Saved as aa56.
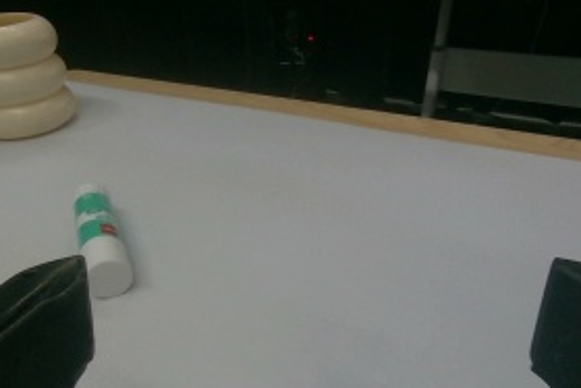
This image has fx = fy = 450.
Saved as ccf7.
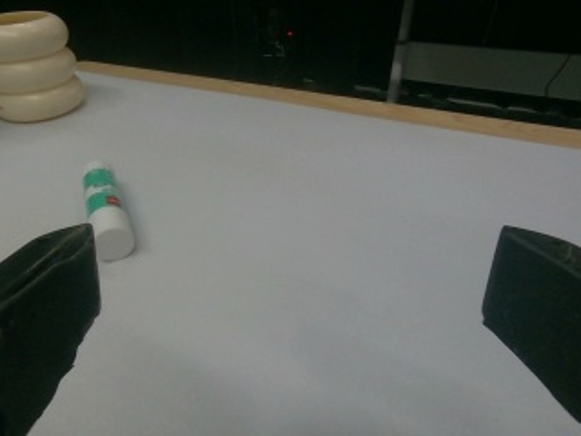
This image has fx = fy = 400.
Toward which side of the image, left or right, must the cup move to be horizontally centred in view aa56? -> right
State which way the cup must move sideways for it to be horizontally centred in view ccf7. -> right
